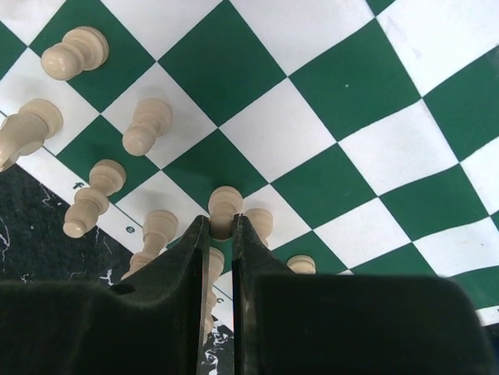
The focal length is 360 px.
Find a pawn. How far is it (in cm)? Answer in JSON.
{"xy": [107, 173], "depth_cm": 16.5}
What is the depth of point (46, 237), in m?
0.207
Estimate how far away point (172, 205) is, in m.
0.183
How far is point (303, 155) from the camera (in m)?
0.160
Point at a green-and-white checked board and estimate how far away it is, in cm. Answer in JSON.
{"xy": [375, 99], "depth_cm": 14.2}
